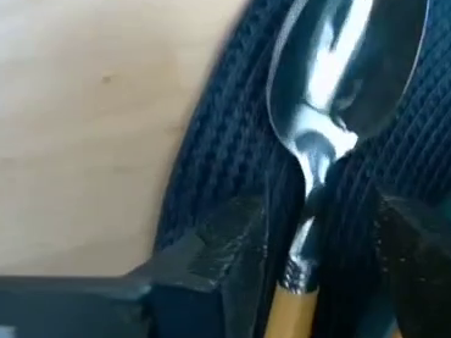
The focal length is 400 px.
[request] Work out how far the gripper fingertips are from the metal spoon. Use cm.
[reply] 4.5
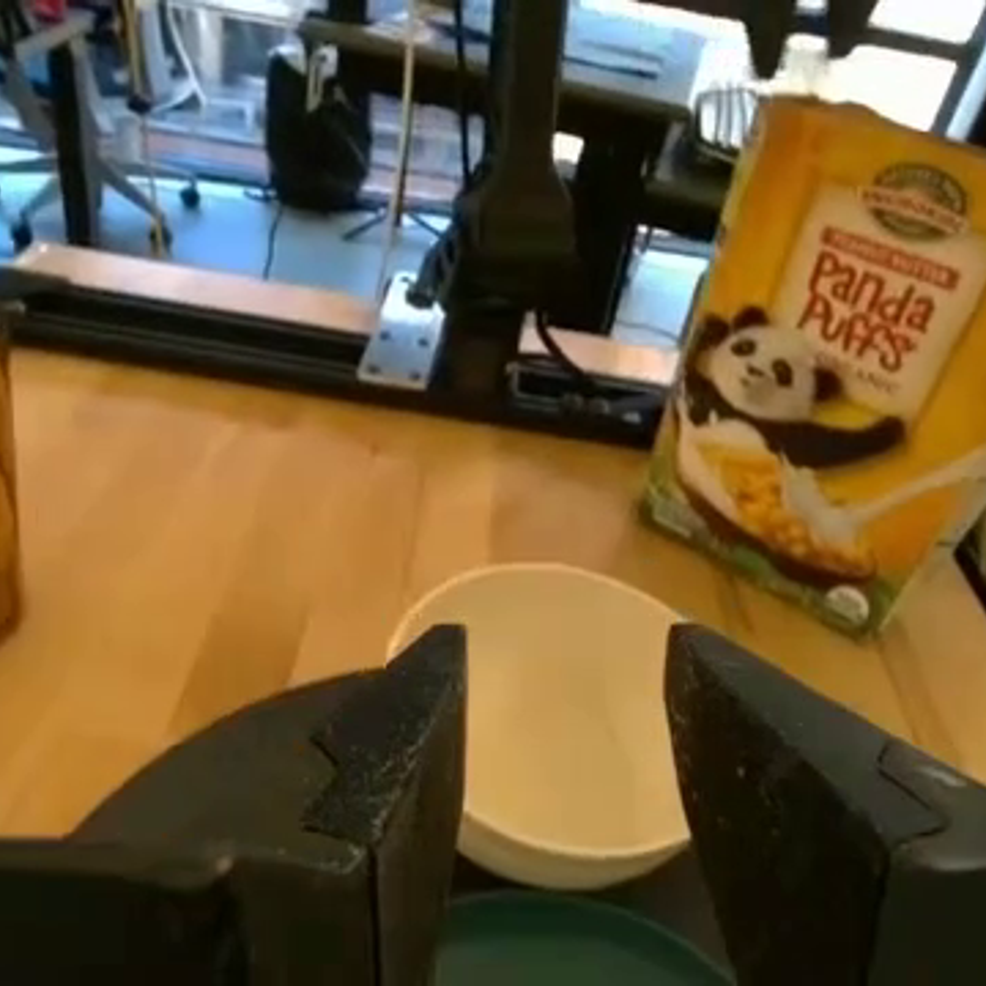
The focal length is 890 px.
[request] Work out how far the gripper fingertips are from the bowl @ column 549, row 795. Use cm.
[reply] 29.4
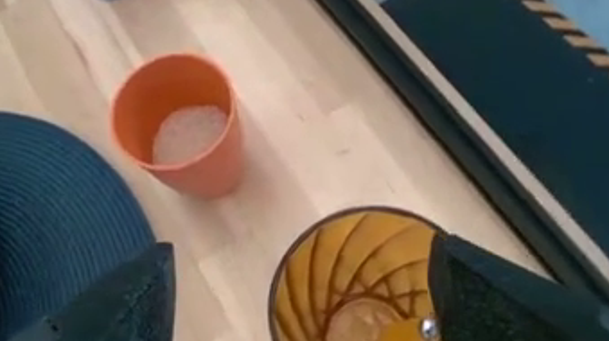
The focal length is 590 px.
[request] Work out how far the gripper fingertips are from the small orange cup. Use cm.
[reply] 30.7
